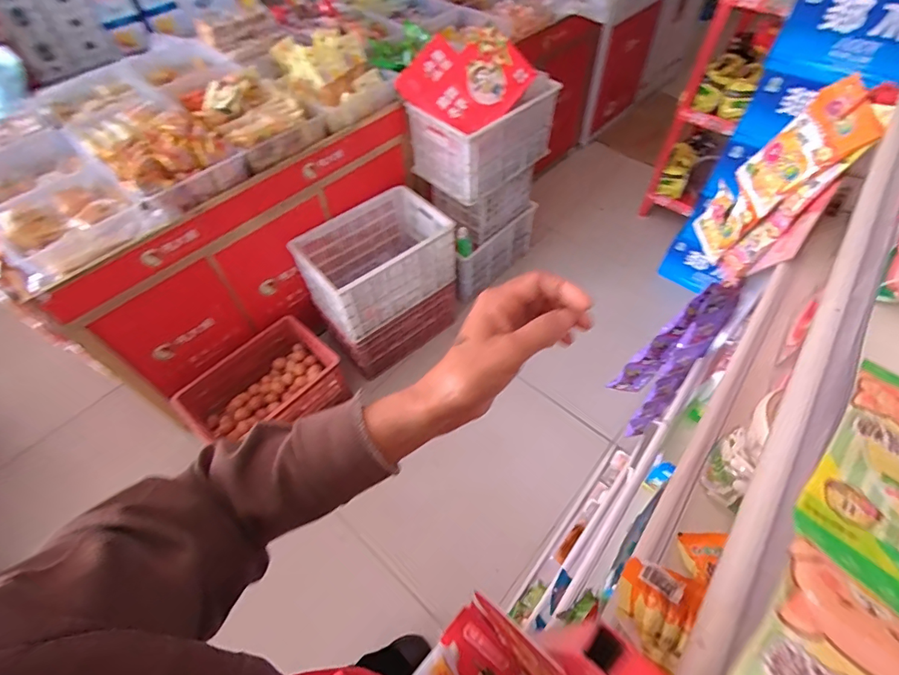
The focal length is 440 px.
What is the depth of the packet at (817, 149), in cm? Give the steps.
Edges: (739, 189), (870, 101)
Physical size ≈ 20.9 cm
Apparent size = √((870 - 739)² + (189 - 101)²) = 158 px
Distance from the camera = focal length · physical size / apparent size = 440 · 20.9 / 158 = 58.2 cm
